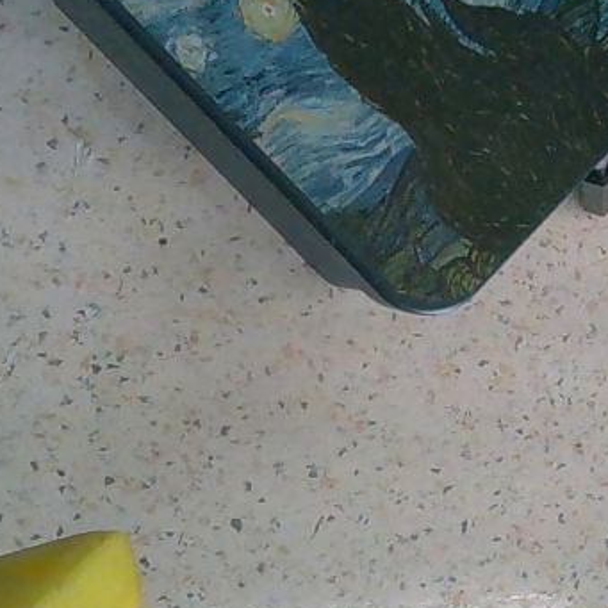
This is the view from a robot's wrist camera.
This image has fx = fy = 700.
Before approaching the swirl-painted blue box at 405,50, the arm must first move 0 centimeters right and 6 centimeters up.
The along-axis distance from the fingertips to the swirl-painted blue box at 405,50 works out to 8 centimeters.
